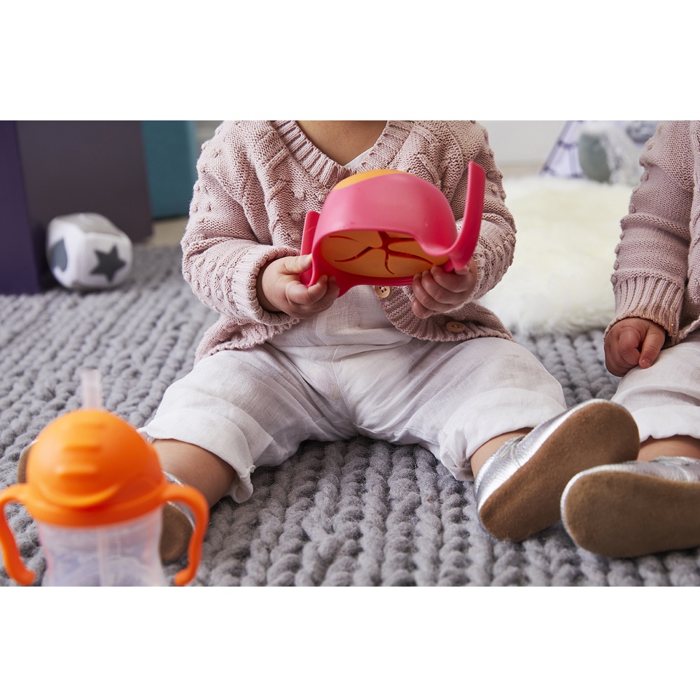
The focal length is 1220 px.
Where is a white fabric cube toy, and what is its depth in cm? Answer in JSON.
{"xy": [87, 251], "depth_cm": 138.2}
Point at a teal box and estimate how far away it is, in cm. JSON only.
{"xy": [170, 166], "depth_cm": 183.6}
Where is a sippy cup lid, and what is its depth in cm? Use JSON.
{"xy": [92, 472], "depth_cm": 68.4}
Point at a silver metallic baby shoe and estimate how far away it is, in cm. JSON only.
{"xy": [549, 466], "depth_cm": 78.9}
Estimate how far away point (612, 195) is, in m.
1.468
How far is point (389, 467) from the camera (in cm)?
92.4
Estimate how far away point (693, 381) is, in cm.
91.1
